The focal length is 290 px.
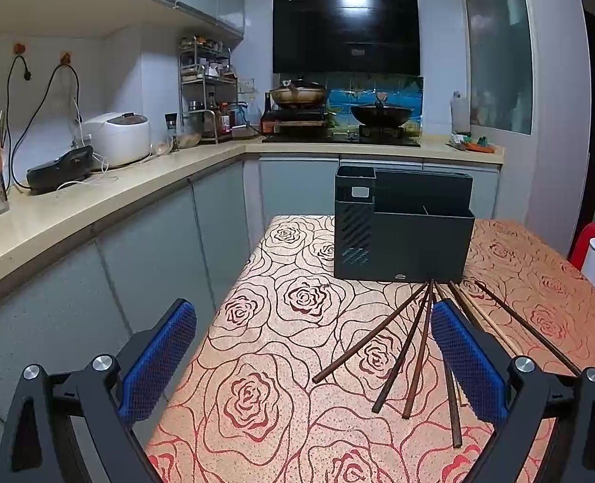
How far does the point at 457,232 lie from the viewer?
380 millimetres

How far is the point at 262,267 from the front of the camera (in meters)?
0.498

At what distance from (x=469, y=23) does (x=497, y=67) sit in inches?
20.25

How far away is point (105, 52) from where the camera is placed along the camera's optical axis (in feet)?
3.178

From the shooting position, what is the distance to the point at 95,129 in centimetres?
84.7

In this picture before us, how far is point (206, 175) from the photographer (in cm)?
100.8

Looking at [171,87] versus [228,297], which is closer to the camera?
[228,297]

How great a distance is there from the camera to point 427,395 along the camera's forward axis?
0.243 m

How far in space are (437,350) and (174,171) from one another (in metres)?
0.793

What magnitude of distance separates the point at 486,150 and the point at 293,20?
1265 mm

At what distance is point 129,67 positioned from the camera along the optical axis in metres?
0.993

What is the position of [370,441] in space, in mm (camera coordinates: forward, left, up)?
(207, -61, -177)

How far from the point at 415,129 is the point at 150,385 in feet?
5.981

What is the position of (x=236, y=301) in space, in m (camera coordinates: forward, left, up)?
(0.410, 0.087, -0.086)

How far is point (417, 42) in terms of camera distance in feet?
4.103

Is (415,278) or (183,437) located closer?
(183,437)

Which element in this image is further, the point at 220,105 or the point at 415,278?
the point at 220,105

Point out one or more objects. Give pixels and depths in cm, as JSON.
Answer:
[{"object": "holder", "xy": [402, 234], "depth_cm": 40.0}, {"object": "chopsticks", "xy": [404, 350], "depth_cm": 30.2}, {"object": "kitchen counter", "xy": [74, 210], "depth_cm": 48.1}, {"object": "rice cooker", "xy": [117, 139], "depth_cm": 88.0}]
